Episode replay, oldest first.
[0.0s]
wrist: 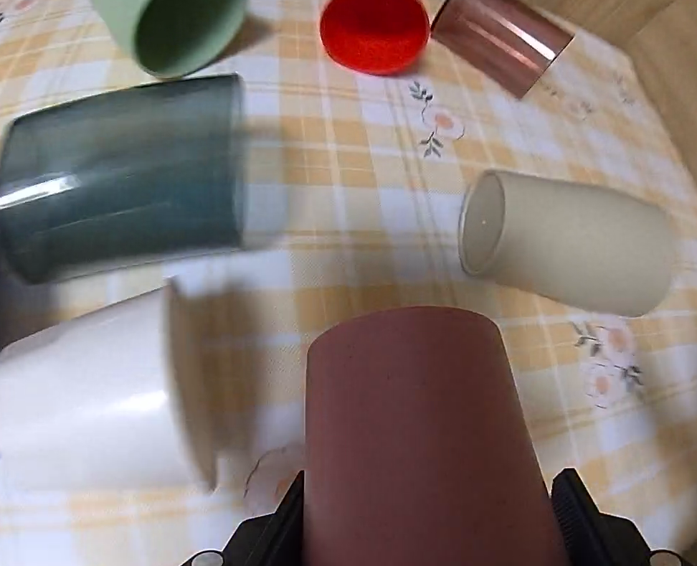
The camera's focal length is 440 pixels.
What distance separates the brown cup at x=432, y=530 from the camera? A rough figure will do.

about 7 cm

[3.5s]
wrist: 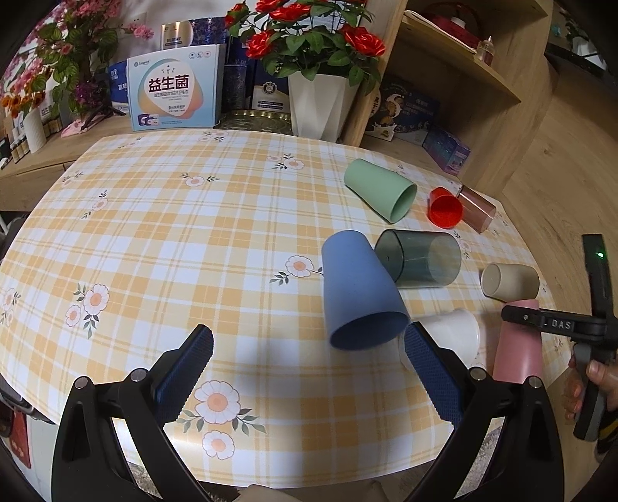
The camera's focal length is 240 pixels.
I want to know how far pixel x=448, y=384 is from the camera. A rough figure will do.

about 6 cm

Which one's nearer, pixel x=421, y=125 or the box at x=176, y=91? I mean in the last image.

the box at x=176, y=91

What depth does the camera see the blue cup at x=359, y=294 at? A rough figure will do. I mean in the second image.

about 18 cm

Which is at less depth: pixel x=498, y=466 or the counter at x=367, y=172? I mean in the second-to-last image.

pixel x=498, y=466

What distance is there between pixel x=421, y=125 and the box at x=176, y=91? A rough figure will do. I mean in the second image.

about 81 cm

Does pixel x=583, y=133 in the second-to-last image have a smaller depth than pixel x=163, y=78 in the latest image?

yes

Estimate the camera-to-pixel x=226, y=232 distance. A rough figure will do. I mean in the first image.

about 15 cm

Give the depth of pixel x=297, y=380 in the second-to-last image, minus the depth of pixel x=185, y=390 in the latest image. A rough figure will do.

10 cm

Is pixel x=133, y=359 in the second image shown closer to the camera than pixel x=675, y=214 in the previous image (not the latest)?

yes

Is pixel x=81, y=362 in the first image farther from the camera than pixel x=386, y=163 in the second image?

no

